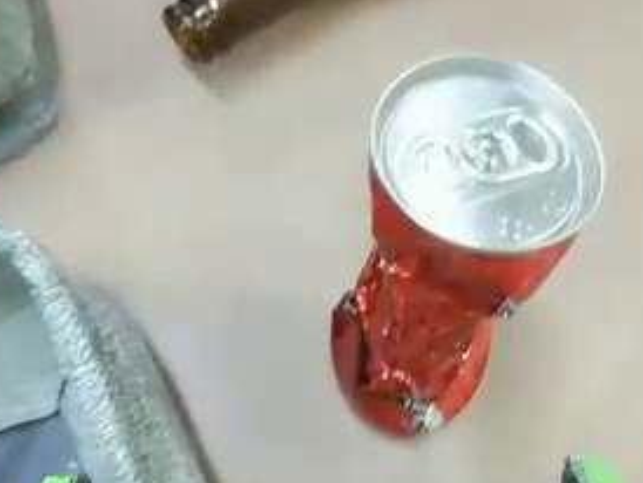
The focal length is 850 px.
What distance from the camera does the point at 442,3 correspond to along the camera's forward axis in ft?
1.079

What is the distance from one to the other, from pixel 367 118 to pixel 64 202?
115 mm

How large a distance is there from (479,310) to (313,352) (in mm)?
101

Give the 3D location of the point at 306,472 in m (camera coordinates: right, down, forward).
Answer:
(-0.005, 0.076, 0.273)

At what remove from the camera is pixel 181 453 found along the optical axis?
0.809 feet

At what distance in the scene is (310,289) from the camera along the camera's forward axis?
292mm

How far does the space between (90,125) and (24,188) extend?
34 millimetres

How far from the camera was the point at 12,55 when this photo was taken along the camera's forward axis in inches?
10.67

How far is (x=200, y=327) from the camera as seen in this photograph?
0.288 meters

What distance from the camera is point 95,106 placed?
1.029 feet

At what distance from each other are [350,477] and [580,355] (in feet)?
0.295

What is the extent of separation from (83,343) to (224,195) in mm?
120

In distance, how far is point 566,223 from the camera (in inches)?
6.68

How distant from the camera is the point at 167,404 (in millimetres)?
263

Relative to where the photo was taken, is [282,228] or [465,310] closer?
[465,310]

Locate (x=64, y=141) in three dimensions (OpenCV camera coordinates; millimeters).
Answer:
(-96, -38, 309)

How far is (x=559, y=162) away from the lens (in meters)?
0.177

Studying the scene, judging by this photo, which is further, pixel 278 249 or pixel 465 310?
pixel 278 249

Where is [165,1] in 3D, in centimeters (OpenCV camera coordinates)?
(-6.2, -9.6, 32.8)

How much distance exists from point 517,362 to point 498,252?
0.129 m
